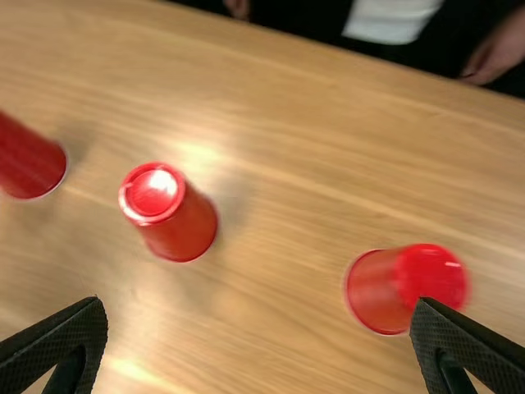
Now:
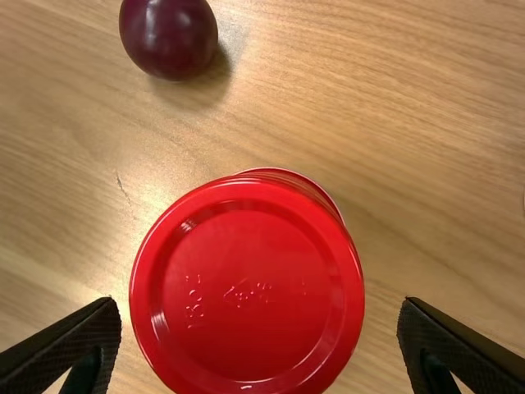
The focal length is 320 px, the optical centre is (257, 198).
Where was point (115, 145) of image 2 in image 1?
[133, 272]
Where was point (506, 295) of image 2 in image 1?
[340, 344]
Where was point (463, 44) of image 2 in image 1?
[307, 216]
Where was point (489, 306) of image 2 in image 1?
[332, 352]
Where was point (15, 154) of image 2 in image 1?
[76, 279]
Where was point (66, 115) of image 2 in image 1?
[106, 256]
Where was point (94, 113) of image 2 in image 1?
[122, 255]
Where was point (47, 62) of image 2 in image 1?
[99, 229]
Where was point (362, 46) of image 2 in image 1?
[260, 218]
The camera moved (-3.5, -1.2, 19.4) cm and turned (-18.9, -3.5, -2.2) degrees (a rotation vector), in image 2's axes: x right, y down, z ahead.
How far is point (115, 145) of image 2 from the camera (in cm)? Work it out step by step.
Same point in image 1: (133, 272)
Lens distortion: small
Corrected for the turn = (133, 272) rotated by (18.9, 3.5, 2.2) degrees = (156, 160)
Shift in x = 156 − 115 = 41 px
Pixels from centre = 156 − 257 = -101 px
Depth = (focal length × move right − pixels from centre × move ahead) / shift = (320 × (-3.5) − (-101) × 19.4) / 41 = (-1120 − (-1959.4)) / 41 = 839.4 / 41 = 20.5 cm
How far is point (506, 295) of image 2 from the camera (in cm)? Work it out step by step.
Same point in image 1: (340, 344)
Lens distortion: small
Corrected for the turn = (340, 344) rotated by (18.9, 3.5, 2.2) degrees = (350, 234)
Shift in x = 350 − 506 = -156 px
Pixels from centre = 350 − 257 = 93 px
Depth = (focal length × move right − pixels from centre × move ahead) / shift = (320 × (-3.5) − 93 × 19.4) / (-156) = (-1120 − 1804.2) / (-156) = -2924.2 / (-156) = 18.7 cm
